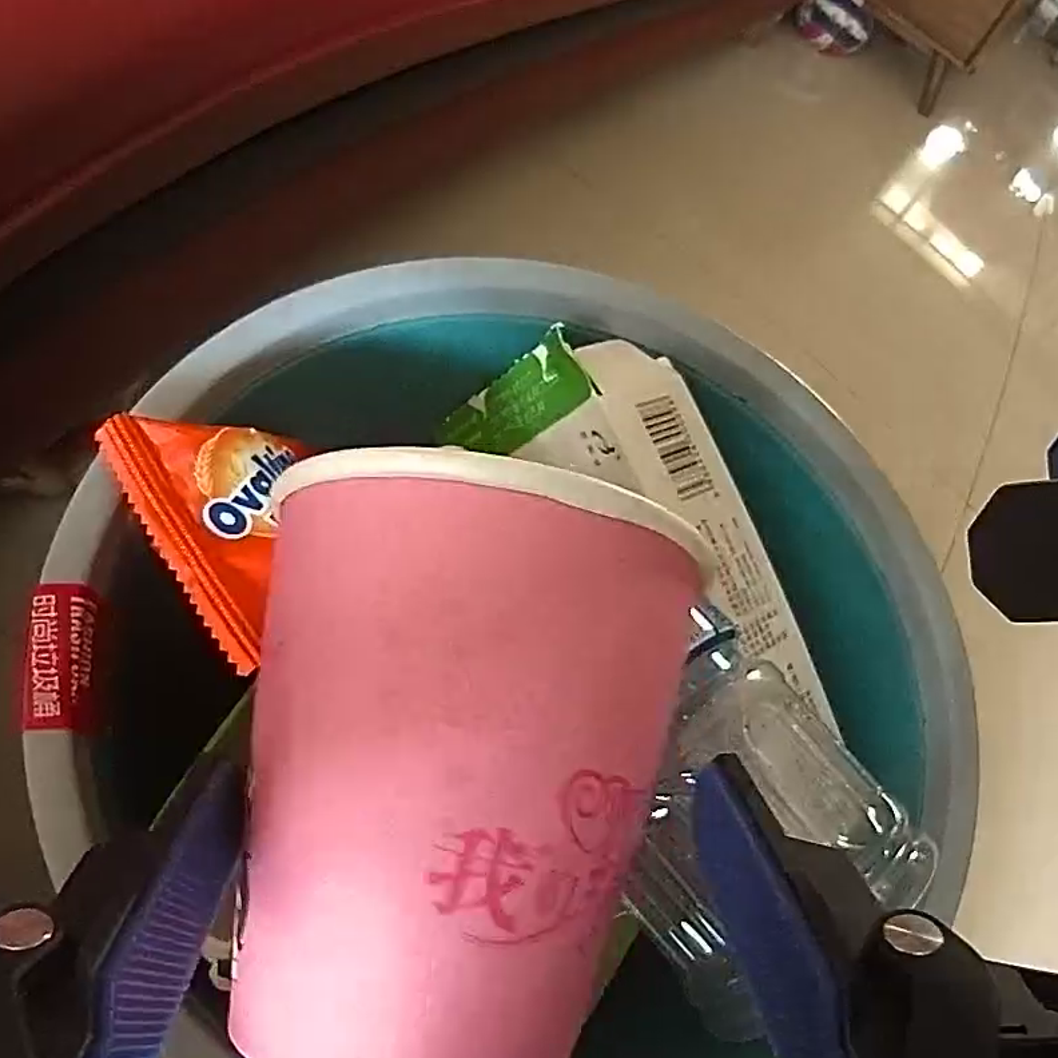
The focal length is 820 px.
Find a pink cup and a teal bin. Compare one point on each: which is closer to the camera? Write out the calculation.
Pink cup: pixel (473, 633), depth ~ 9.9 cm
Teal bin: pixel (362, 357), depth ~ 21.1 cm
Compare the depths: 9.9 < 21.1
Closer to the camera: pink cup
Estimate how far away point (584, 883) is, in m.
0.103
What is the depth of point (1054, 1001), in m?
0.062
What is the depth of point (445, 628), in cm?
9.9
